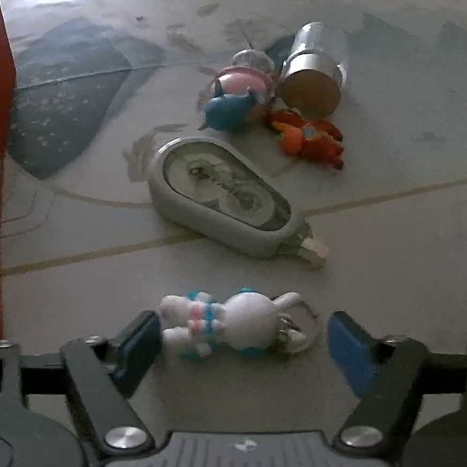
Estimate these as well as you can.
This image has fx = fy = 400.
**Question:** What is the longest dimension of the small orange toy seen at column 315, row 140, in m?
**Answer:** 0.047 m

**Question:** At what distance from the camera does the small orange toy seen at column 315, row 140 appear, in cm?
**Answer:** 22.4 cm

